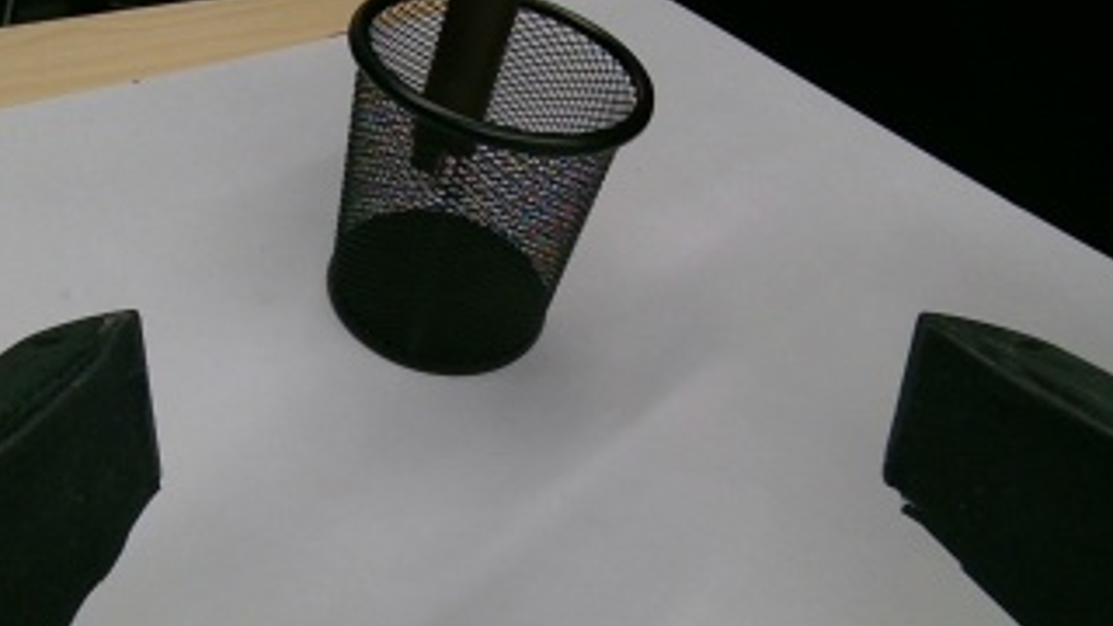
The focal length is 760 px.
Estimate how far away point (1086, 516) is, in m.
0.07
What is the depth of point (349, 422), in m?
0.24
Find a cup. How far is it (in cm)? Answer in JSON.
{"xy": [471, 189], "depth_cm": 20.6}
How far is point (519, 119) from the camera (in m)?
0.27
